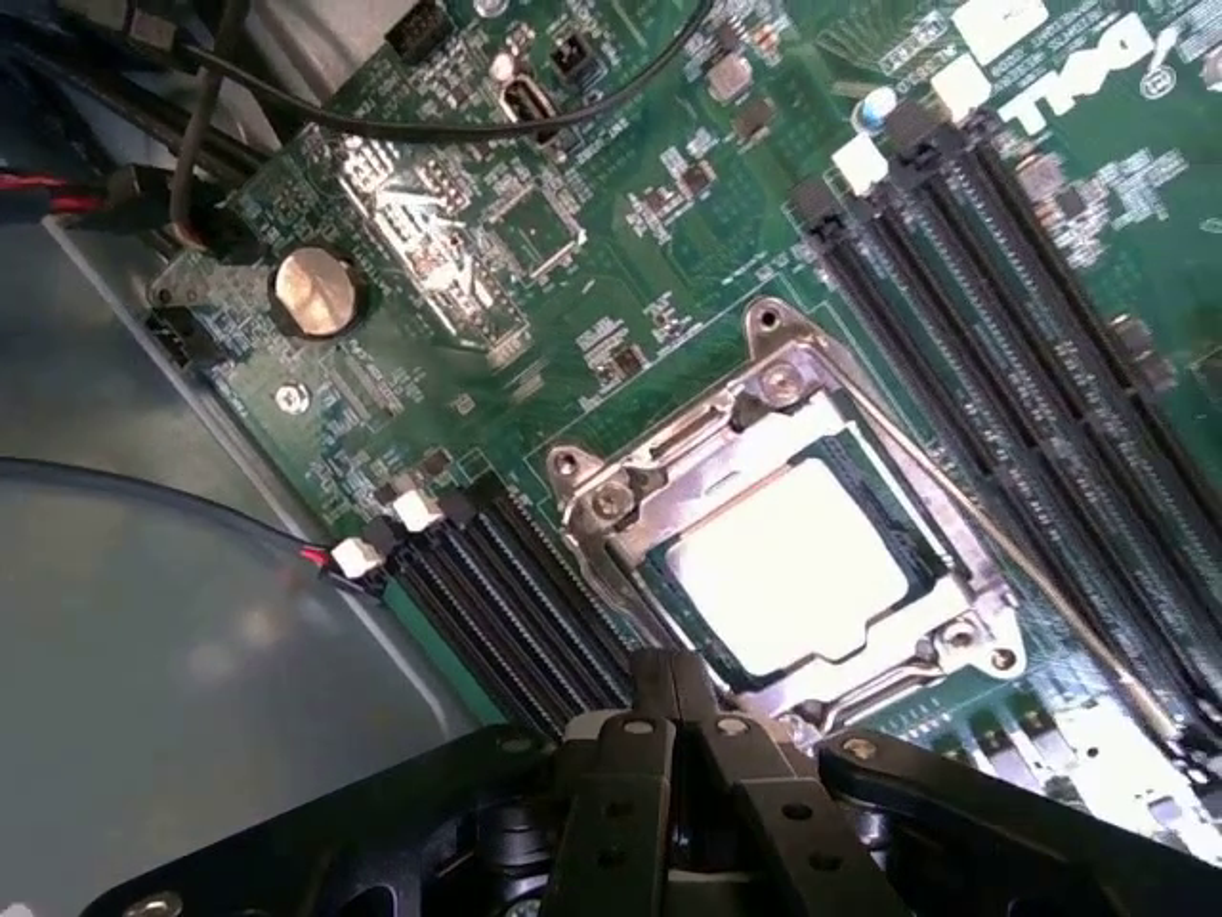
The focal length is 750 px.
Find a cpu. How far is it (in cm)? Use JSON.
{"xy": [781, 566], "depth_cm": 16.9}
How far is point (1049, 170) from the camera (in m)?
0.146
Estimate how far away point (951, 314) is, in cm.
15.4
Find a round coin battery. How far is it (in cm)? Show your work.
Position in the image: (316, 291)
Opposite edges: (288, 253), (347, 326)
Size in the image = √((347 − 288)² + (326 − 253)²) = 94 px
Physical size ≈ 2.1 cm
Distance from the camera = focal length × physical size ÷ size in the image = 750 × 2.1 ÷ 94 = 16.8 cm
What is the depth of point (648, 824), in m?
0.082
